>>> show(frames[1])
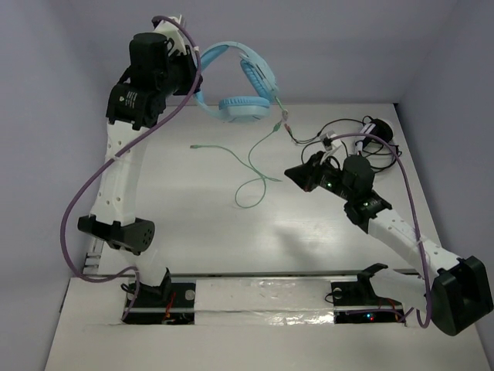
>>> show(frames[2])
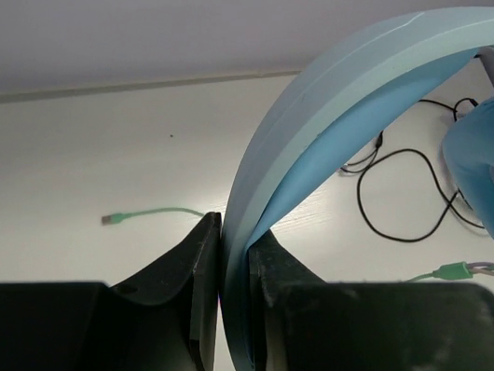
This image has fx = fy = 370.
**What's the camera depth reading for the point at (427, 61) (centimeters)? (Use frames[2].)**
9.9 cm.

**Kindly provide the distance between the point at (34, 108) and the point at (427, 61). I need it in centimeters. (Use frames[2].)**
61.2 cm.

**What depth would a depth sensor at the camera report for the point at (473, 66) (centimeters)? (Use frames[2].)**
80.1 cm.

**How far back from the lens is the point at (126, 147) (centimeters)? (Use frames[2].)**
58.2 cm.

